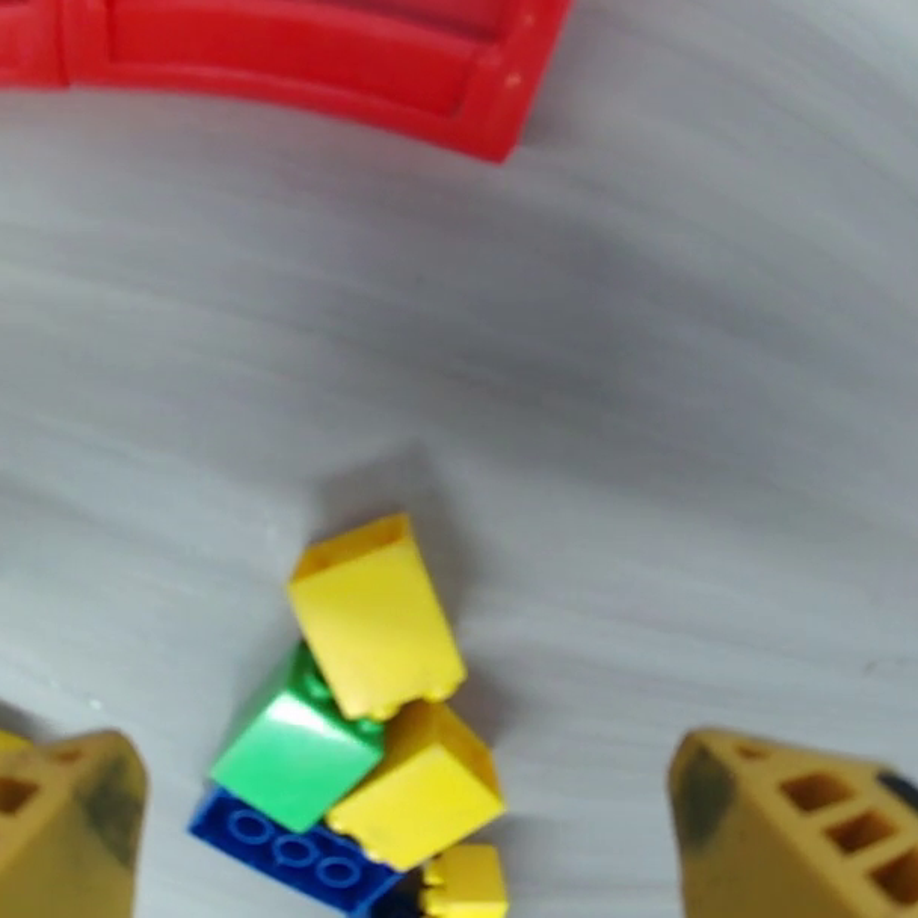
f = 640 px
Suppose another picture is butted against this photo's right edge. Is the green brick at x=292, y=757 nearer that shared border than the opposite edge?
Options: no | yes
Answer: no
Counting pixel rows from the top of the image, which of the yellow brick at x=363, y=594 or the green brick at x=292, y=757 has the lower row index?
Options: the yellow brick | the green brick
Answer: the yellow brick
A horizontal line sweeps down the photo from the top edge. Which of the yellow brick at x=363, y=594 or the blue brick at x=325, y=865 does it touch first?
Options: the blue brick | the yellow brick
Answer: the yellow brick
